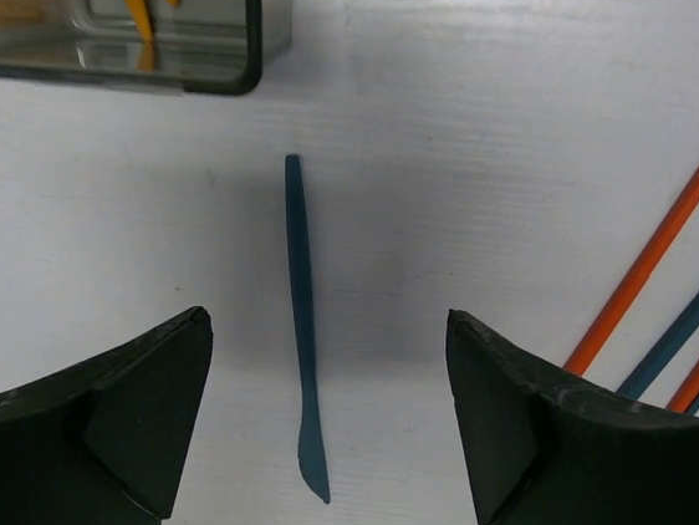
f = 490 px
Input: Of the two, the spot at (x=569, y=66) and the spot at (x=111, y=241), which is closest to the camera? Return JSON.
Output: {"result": "spot at (x=569, y=66)"}
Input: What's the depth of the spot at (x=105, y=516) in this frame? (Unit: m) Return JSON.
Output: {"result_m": 0.084}
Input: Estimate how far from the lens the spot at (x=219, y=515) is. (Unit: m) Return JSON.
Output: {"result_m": 0.272}
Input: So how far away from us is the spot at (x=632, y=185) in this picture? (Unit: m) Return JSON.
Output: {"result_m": 0.173}
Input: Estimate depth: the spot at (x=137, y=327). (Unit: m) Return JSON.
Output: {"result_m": 0.214}
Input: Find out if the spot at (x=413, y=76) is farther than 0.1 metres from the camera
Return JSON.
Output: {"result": true}
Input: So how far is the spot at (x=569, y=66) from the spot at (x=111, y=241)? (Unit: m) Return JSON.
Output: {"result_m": 0.179}
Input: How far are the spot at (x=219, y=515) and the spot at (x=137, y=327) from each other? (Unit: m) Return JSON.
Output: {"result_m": 0.130}
